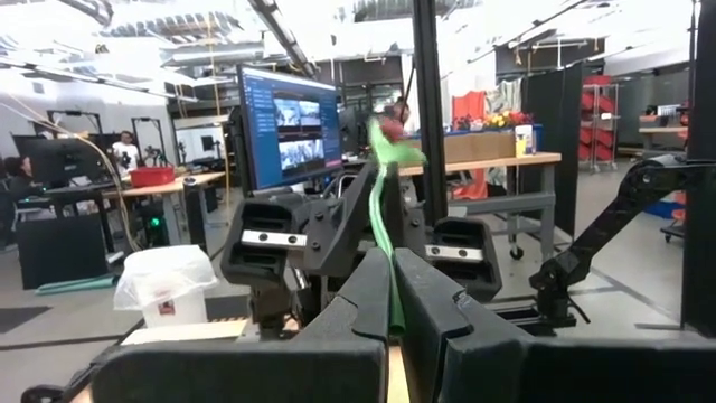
Q: depth of the surface at (x=382, y=45)
Give it in metres. Return JSON.
A: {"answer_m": 5.25}
Q: depth of the surface at (x=656, y=141)
Give it in metres. Return JSON.
A: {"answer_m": 4.59}
Q: depth of the surface at (x=437, y=144)
Give it in metres. Return JSON.
A: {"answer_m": 0.70}
Q: depth of the surface at (x=101, y=318)
Give it in metres. Return JSON.
A: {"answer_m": 2.97}
Q: depth of the surface at (x=88, y=350)
Give it in metres. Return JSON.
A: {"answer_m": 2.50}
